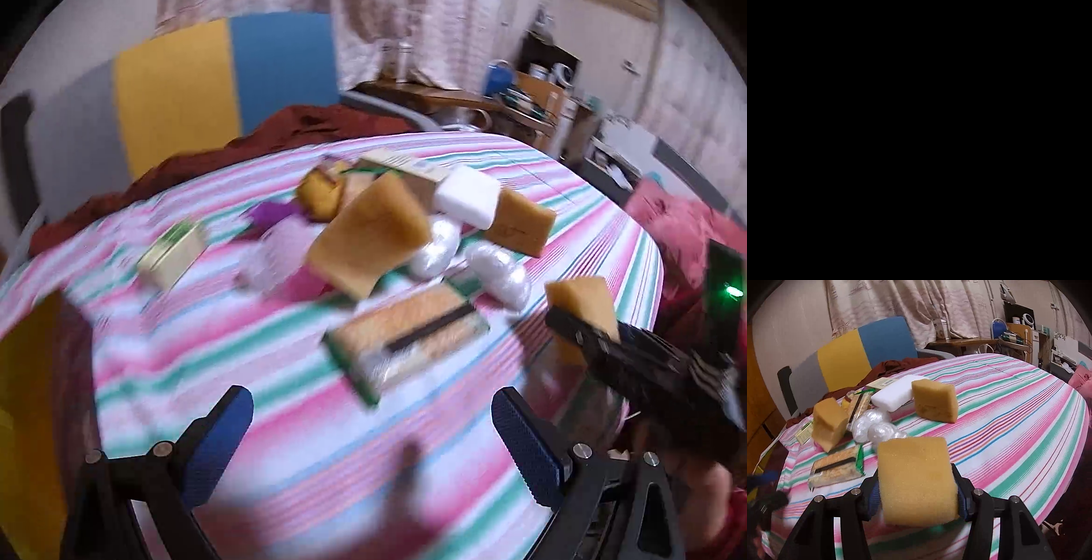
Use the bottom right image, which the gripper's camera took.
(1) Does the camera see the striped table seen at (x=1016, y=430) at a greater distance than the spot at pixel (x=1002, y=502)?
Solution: yes
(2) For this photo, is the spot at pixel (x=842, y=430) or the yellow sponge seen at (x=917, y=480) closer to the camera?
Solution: the yellow sponge seen at (x=917, y=480)
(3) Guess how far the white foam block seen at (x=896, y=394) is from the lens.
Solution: 8.0 inches
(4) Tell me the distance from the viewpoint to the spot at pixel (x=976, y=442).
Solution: 6.3 inches
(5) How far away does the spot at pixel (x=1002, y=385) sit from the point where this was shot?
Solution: 10.0 inches
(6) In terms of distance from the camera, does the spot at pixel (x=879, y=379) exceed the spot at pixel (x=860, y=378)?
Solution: no
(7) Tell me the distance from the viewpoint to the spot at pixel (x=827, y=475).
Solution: 5.8 inches
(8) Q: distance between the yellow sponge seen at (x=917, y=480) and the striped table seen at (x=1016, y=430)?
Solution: 6.4 inches
